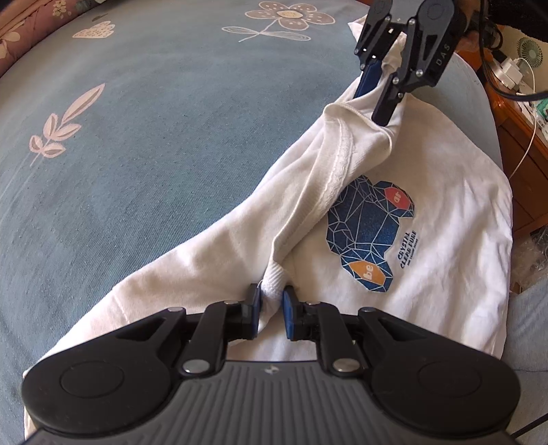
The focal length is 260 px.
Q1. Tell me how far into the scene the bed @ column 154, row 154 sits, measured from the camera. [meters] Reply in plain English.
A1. Estimated at 0.189 meters.

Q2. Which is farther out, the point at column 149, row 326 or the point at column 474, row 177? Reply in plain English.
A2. The point at column 474, row 177 is further away.

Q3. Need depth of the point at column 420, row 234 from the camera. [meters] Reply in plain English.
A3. It's about 0.196 meters away.

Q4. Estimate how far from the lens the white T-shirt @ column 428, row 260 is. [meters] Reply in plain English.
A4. About 0.186 meters from the camera.

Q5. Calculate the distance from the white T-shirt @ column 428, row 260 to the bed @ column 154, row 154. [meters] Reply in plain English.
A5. Just about 0.247 meters.

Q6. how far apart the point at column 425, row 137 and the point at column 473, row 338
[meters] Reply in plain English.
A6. About 0.226 meters, straight-line.

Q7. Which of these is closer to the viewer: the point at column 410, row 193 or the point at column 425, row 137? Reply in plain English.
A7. The closer one is the point at column 410, row 193.

